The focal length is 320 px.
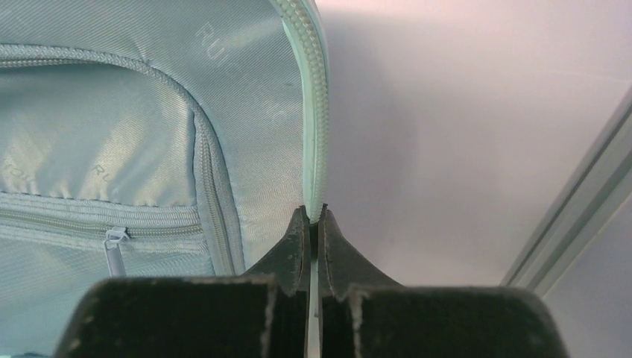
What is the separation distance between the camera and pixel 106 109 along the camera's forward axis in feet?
0.626

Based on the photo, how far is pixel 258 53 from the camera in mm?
158

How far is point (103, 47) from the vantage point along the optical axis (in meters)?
0.176

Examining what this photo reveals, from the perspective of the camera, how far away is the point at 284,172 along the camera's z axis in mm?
174

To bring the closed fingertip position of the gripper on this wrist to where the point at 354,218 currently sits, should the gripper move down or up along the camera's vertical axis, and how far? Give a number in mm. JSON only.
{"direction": "down", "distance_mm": 32}

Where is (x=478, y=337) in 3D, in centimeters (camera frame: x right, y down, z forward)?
(1.5, 1.5, 3.1)

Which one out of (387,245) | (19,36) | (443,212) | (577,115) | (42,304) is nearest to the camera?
(19,36)

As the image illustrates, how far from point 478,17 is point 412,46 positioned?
0.051 meters

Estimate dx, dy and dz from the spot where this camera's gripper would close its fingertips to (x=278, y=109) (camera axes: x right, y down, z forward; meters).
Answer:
(-0.019, -0.053, 0.018)

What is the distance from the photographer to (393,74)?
0.931ft

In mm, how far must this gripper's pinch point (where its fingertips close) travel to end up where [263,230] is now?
47

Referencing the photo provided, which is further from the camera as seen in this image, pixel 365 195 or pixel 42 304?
pixel 365 195

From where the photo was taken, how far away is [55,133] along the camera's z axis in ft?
0.648

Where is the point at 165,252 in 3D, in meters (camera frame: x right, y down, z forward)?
(-0.096, 0.046, 0.201)

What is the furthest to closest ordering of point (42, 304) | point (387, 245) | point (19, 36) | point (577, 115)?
point (387, 245) → point (577, 115) → point (42, 304) → point (19, 36)

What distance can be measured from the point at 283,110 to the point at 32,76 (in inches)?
5.96

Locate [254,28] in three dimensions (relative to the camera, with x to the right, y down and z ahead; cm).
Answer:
(-3.1, -7.2, 15.3)

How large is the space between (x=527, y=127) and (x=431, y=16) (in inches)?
5.03

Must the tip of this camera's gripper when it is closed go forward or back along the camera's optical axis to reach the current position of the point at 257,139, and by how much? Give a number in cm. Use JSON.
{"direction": "forward", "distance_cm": 2.7}

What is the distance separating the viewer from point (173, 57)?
173 mm

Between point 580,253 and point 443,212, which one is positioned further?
point 443,212

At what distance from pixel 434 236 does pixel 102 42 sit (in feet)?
1.174

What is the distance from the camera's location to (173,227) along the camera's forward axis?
196 millimetres

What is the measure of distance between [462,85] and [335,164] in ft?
0.497

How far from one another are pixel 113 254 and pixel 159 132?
0.086 metres

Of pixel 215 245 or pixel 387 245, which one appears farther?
pixel 387 245

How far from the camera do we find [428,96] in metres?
0.287
